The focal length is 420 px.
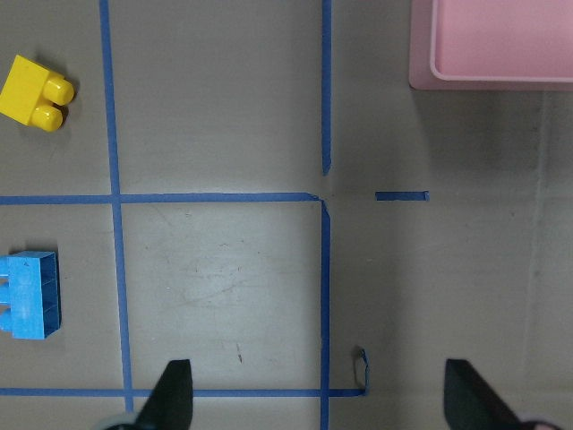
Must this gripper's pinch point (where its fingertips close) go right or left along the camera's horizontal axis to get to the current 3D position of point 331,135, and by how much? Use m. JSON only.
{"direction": "right", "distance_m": 0.035}

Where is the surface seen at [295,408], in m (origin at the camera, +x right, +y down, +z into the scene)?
(0.008, 0.233, 0.505)

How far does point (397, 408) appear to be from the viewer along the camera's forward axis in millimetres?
504

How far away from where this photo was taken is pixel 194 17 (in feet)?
1.466

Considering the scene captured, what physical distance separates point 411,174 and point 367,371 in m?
0.239

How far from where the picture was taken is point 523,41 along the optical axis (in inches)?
17.26

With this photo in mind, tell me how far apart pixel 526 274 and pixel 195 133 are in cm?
41.2

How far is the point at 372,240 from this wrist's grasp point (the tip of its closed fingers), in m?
0.328

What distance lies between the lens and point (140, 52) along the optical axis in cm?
45.3

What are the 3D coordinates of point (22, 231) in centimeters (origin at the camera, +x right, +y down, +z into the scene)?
(-31.0, 1.7, 48.2)

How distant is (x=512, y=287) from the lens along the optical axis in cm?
48.1

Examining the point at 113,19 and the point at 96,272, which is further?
the point at 96,272

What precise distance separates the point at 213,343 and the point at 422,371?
252mm

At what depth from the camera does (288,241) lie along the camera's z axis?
0.478 metres

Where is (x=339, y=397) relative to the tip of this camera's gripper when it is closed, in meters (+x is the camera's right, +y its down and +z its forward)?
(0.049, 0.161, 0.343)

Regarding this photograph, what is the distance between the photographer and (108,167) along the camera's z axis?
1.542 feet

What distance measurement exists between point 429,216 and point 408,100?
131 mm

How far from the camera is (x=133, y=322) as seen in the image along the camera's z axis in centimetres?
49.5

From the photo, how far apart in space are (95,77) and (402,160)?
352 millimetres

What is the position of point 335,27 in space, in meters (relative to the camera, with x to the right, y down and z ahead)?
(0.050, -0.203, 0.446)

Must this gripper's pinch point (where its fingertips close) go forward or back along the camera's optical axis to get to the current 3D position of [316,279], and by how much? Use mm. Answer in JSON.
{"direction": "forward", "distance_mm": 324}

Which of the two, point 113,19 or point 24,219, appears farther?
point 24,219

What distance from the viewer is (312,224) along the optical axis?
47.5cm

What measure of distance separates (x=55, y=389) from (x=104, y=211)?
23.2 cm
